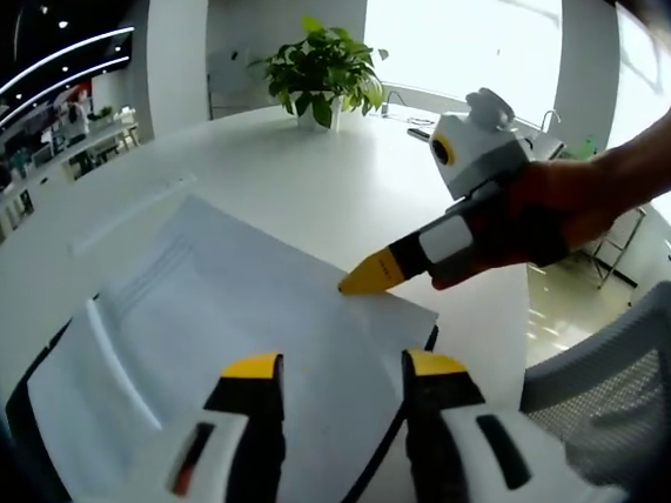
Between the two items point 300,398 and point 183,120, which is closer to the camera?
point 300,398

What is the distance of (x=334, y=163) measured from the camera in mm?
474

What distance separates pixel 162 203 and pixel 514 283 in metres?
0.527

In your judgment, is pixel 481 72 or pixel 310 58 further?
pixel 481 72

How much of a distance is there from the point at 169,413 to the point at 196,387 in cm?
3.2

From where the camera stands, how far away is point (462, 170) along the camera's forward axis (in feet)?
0.545

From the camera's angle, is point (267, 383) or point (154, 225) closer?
point (267, 383)

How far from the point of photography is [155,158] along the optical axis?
1.762ft

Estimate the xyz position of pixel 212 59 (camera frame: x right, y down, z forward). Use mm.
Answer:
(-1720, -2593, 2311)

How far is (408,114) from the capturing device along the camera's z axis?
3.817 ft

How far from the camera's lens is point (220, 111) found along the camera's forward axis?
9.244 feet

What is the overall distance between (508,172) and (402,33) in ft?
7.843

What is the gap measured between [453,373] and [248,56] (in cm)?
339.3

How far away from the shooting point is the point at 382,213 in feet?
1.105

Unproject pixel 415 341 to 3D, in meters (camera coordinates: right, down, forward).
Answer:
(0.058, 0.066, 0.166)

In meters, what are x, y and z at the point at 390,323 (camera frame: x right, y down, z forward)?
(0.041, 0.054, 0.177)

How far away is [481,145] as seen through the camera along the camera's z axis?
14.3 centimetres

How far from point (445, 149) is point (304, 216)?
19.9 cm

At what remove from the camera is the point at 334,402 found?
14.0 centimetres

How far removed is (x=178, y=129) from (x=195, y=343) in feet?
9.486

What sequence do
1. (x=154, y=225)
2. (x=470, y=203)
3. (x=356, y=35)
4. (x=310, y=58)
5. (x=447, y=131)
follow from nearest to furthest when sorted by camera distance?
(x=470, y=203) < (x=447, y=131) < (x=154, y=225) < (x=310, y=58) < (x=356, y=35)

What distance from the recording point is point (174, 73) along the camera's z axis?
165.3cm

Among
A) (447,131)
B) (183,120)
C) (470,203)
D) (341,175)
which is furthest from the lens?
(183,120)
